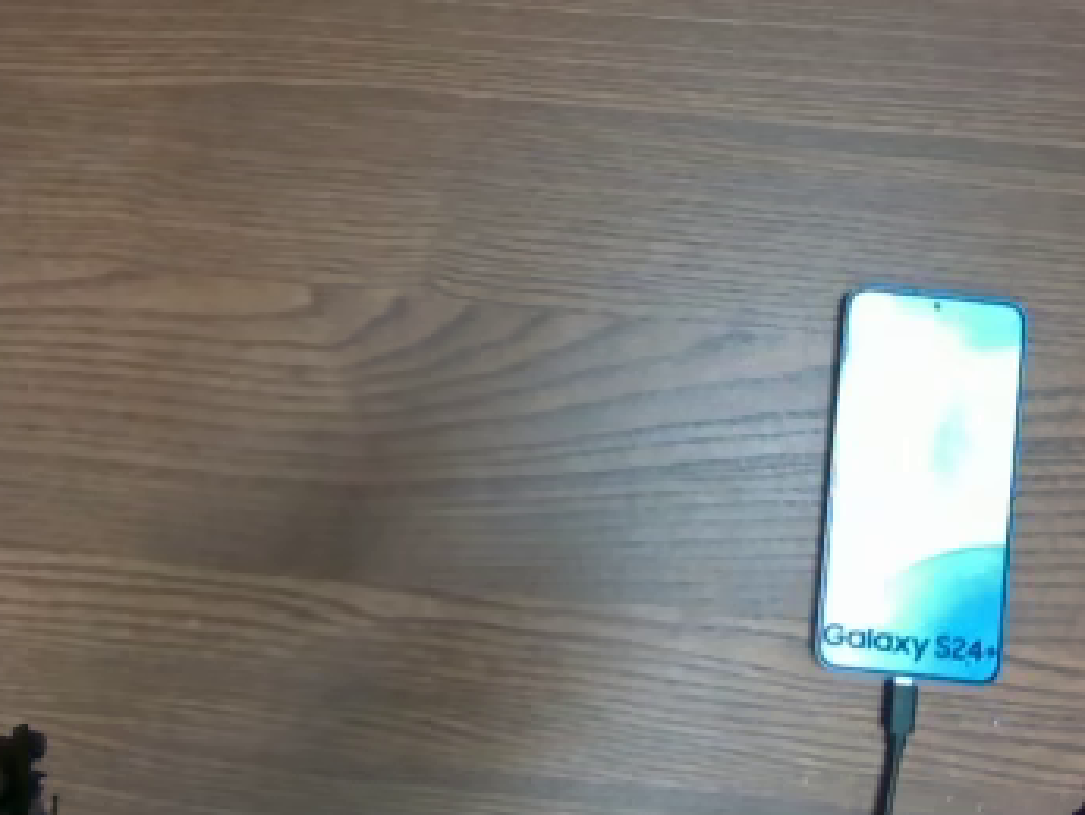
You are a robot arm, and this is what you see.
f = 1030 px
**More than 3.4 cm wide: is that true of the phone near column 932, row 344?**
Yes

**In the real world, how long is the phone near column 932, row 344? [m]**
0.156 m end to end.

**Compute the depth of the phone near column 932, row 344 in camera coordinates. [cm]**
Looks like 42.2 cm.

